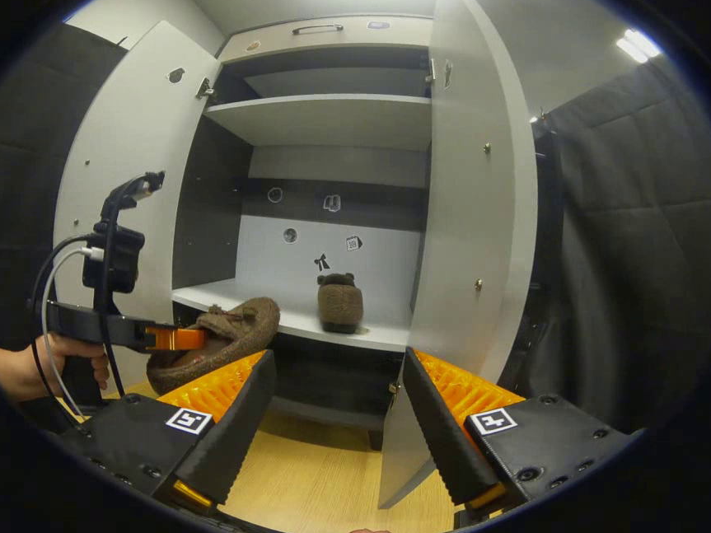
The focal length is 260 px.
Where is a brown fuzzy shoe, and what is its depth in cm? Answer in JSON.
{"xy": [338, 292], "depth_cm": 40.7}
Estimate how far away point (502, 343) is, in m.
0.106
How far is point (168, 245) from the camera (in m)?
0.436
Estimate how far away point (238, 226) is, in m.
0.713
